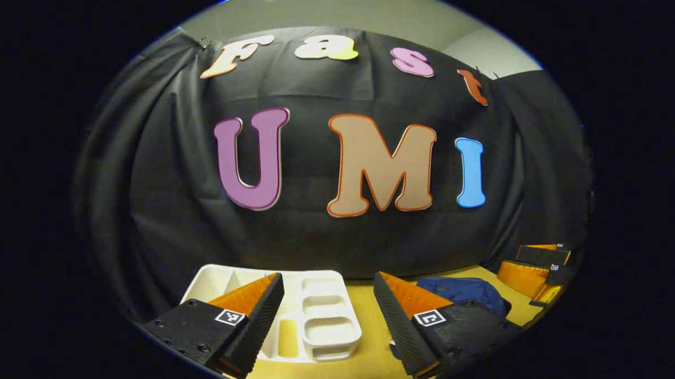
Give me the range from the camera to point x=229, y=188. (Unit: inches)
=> 15.6 in
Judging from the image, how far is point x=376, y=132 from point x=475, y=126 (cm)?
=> 41.4 cm
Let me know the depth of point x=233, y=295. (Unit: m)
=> 0.073 m
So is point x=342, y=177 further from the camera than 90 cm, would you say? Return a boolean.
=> false
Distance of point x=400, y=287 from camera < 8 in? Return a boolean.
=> true
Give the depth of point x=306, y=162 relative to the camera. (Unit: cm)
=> 38.6 cm
